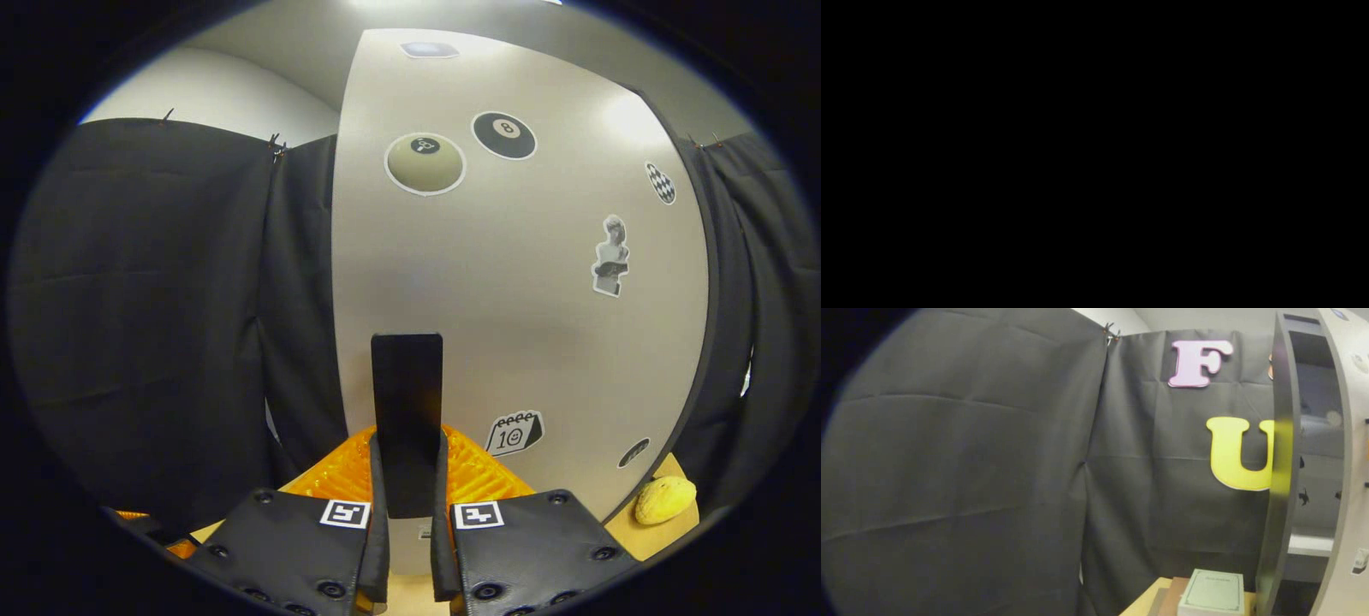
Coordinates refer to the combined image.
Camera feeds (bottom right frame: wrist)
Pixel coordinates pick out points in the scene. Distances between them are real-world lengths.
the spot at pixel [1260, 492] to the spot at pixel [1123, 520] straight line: 590 mm
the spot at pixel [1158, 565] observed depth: 928 mm
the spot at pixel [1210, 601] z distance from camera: 481 mm
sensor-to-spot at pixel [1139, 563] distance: 966 mm
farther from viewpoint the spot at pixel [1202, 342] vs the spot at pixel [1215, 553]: the spot at pixel [1202, 342]
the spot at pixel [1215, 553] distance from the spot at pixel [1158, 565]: 259 mm
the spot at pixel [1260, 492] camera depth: 742 mm
